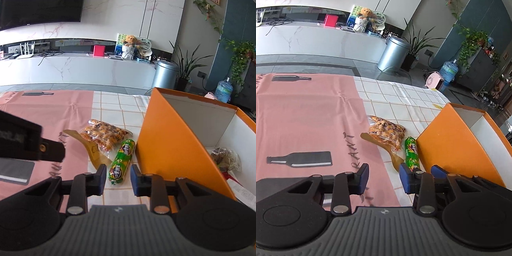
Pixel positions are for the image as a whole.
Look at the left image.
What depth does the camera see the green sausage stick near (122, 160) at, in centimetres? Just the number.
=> 20.7
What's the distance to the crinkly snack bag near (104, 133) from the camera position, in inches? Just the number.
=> 9.6
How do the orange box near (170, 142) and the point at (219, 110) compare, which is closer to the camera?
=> orange box near (170, 142)
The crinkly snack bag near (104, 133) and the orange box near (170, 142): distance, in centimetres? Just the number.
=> 12.6
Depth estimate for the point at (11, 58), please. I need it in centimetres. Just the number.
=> 114.5
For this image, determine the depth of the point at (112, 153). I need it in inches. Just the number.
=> 9.2
